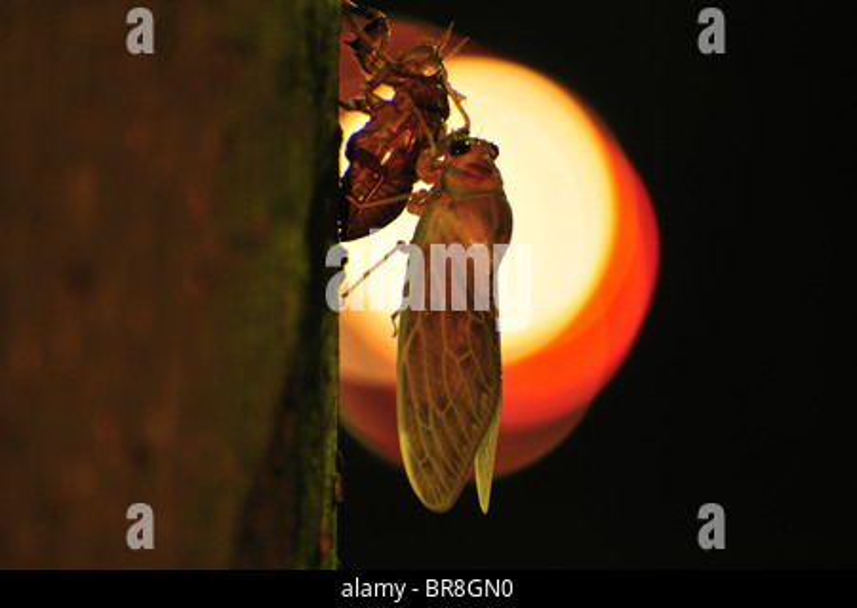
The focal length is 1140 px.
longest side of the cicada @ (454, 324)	2.1 inches.
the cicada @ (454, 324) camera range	6.3 inches.
